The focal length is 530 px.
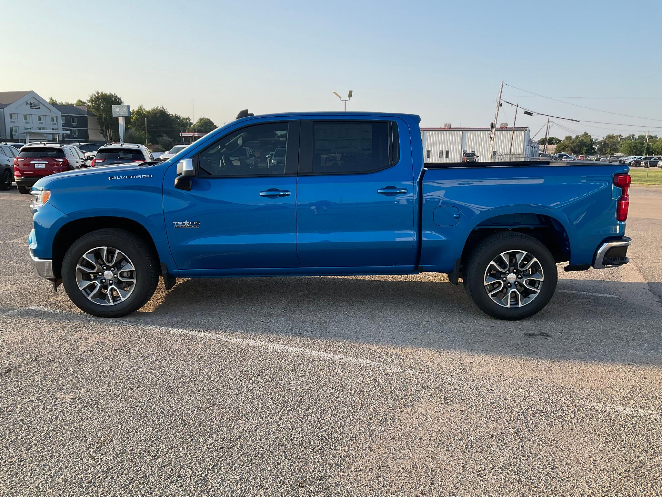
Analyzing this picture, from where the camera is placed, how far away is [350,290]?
252 inches

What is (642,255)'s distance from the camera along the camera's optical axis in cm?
880

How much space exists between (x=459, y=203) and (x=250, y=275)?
2.18 metres

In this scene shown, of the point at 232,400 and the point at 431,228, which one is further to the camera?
the point at 431,228

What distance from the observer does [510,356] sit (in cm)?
437

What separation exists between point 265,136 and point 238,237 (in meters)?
1.03

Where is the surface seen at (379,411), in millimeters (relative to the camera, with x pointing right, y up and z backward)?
(312, -1040, -3398)

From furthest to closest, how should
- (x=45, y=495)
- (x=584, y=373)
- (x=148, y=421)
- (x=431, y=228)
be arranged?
(x=431, y=228)
(x=584, y=373)
(x=148, y=421)
(x=45, y=495)

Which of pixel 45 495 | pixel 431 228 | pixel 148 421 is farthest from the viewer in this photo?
pixel 431 228

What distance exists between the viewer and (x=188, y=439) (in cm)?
306

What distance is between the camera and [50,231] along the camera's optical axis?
511 centimetres

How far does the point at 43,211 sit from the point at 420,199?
3.64 meters

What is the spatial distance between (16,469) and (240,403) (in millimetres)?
1279

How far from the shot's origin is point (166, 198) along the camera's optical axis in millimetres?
5105

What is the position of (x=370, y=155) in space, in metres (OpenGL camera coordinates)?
(0.39, 0.92, -5.23)

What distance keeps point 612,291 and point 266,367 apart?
15.3 ft

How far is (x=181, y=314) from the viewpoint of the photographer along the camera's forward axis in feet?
17.6

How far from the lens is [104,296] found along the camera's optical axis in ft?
17.3

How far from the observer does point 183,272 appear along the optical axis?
5.28 meters

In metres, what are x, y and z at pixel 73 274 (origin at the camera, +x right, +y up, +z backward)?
(-2.48, -0.25, -5.12)

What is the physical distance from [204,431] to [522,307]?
341cm

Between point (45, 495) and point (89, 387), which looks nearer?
point (45, 495)

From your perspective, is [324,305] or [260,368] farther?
[324,305]
